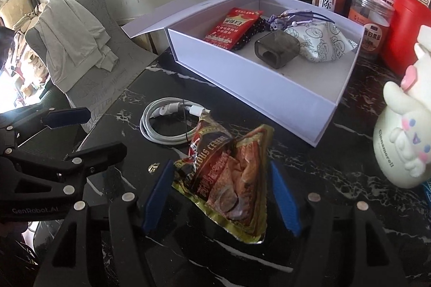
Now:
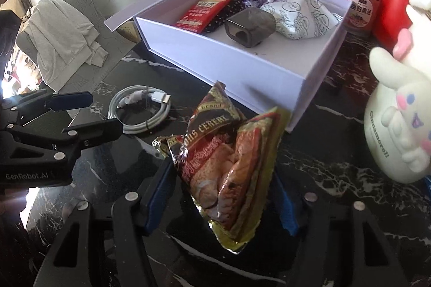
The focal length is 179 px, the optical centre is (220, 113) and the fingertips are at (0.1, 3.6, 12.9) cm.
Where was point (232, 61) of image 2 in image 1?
[265, 80]
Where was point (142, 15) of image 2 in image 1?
[173, 27]
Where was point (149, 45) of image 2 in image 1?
[176, 57]
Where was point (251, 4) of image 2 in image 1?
[276, 26]
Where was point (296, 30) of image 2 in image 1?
[319, 56]
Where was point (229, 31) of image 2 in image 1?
[257, 51]
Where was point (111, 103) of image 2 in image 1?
[144, 112]
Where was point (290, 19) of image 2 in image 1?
[314, 45]
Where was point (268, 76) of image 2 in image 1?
[301, 99]
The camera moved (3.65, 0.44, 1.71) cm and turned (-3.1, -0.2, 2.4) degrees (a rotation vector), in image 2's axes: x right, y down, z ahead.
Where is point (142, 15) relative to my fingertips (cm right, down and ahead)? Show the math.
Same point in image 1: (173, 27)
Lens distortion: too large to triangulate
Depth by eye: about 20.3 cm
Right of the camera: about -10.7 cm
Down from the camera: about -13.6 cm
Offset = (right, down, depth) - fingertips = (-10.7, -13.6, 20.3) - (0.1, 3.6, 12.9) = (-10.8, -17.2, 7.4) cm
Between the fingers? no
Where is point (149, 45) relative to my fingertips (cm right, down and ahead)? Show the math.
Same point in image 1: (176, 57)
Lens distortion: too large to triangulate
Depth by eye: about 24.0 cm
Right of the camera: about -10.7 cm
Down from the camera: about -10.2 cm
Offset = (right, down, depth) - fingertips = (-10.7, -10.2, 24.0) - (0.1, 3.6, 12.9) = (-10.8, -13.8, 11.1) cm
Between the fingers? no
